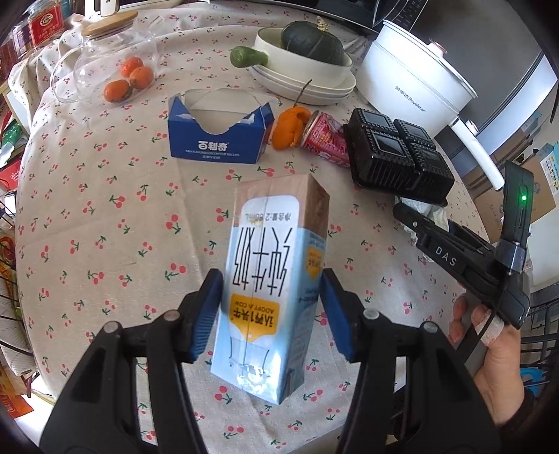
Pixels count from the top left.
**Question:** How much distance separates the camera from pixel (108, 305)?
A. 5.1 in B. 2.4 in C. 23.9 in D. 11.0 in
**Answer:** A. 5.1 in

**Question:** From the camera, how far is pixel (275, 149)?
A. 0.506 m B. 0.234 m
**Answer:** B. 0.234 m

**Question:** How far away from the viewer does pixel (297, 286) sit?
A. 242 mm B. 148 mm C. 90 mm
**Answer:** C. 90 mm

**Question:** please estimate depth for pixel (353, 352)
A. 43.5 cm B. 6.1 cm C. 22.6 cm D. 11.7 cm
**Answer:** B. 6.1 cm

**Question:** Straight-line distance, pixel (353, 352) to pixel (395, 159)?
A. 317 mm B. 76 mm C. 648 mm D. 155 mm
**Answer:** D. 155 mm

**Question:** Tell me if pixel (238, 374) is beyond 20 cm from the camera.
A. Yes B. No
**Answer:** B. No

